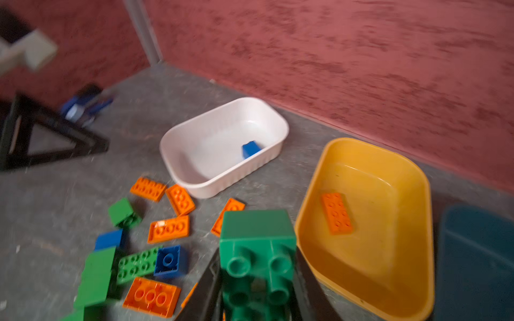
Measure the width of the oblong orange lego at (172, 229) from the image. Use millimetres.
35 millimetres
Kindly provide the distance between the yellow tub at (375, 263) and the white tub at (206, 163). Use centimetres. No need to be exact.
35 centimetres
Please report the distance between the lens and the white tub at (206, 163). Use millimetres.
406 millimetres
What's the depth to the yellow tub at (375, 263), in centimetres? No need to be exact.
27 centimetres
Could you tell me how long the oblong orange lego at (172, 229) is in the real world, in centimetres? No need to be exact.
7 centimetres
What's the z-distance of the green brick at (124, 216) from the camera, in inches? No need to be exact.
12 inches
